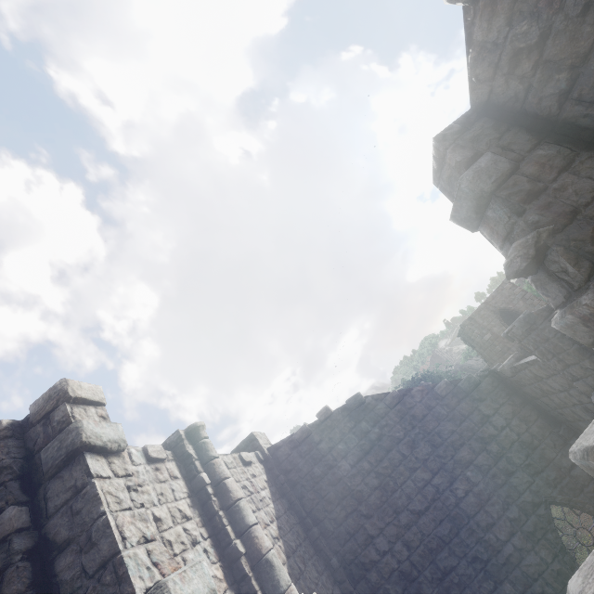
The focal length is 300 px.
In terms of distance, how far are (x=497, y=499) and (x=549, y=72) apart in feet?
37.1

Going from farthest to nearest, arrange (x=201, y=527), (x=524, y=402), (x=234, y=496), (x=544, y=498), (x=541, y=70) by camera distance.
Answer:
(x=524, y=402), (x=544, y=498), (x=234, y=496), (x=201, y=527), (x=541, y=70)

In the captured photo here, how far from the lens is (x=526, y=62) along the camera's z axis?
12.4 feet

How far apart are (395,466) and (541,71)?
11.2m

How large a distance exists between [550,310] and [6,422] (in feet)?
34.4

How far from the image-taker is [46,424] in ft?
14.5

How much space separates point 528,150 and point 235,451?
13.0 meters

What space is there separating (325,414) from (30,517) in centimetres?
966

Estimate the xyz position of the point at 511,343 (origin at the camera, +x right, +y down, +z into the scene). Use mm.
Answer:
(18798, 4101, 25984)

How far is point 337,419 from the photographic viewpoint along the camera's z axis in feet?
38.9

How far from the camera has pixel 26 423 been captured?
179 inches

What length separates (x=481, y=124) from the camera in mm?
4508

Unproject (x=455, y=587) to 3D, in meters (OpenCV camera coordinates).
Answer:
(4.72, 8.64, 8.85)

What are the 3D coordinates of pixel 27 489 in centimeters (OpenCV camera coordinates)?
(-359, 257, 396)

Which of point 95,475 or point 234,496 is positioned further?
point 234,496

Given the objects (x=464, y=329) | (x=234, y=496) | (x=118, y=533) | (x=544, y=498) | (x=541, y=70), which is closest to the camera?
(x=118, y=533)

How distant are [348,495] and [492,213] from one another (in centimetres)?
1055

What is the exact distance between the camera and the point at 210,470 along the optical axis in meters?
7.67

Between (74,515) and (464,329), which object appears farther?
(464,329)

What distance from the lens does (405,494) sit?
10148 mm

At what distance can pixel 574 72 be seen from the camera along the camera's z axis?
137 inches

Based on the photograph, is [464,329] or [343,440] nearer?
[343,440]

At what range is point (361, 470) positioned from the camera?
1084 cm
